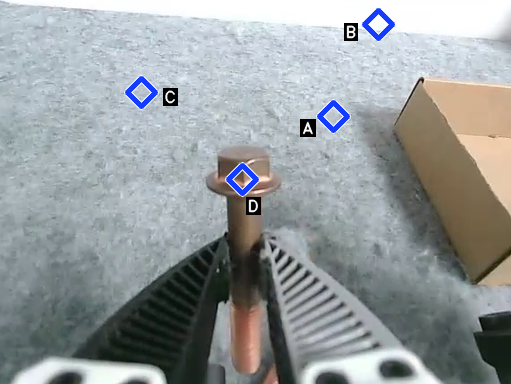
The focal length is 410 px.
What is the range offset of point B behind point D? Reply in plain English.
It's 13.8 inches deeper.

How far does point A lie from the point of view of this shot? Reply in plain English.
13.0 inches, roughly.

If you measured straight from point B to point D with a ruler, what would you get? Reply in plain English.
Roughly 16.6 inches in a straight line.

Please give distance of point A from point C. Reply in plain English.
They're about 6.1 inches apart.

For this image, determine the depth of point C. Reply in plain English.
Roughly 12.2 inches from the viewpoint.

